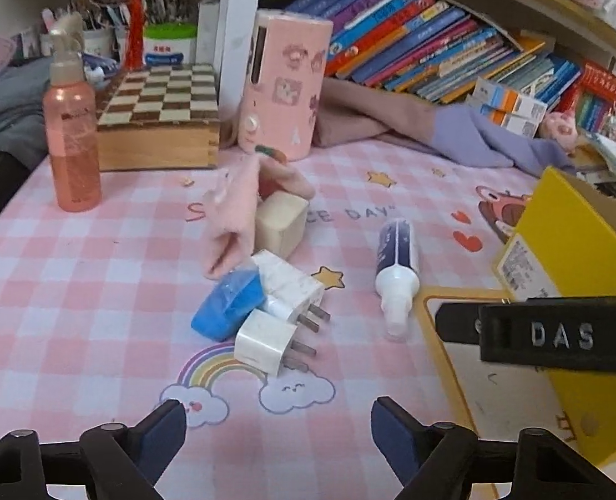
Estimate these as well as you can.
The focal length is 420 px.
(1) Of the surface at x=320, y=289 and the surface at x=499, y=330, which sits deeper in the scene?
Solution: surface at x=320, y=289
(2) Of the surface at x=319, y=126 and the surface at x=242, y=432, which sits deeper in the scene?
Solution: surface at x=319, y=126
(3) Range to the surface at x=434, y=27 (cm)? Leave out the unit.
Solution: 60.4
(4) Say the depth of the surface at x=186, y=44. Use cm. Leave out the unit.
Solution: 57.3
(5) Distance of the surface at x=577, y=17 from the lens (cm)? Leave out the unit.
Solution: 53.0
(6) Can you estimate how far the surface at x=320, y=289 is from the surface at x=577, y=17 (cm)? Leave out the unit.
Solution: 70.2
